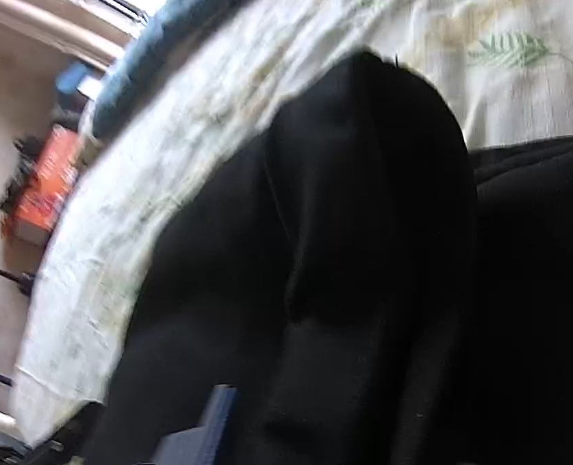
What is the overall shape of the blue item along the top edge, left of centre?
Long and narrow
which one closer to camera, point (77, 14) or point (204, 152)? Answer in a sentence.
I'd say point (204, 152).
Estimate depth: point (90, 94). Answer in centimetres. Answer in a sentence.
It's about 186 centimeters away.
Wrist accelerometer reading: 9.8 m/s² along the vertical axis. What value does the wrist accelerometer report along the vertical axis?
The wrist accelerometer reports 9.8 m/s² along the vertical axis.
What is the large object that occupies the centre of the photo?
A piece of black fabric
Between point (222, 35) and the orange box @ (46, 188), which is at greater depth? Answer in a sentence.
The orange box @ (46, 188) is more distant.
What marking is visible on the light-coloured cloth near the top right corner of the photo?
The cloth bears a green, fern-like leaf print.
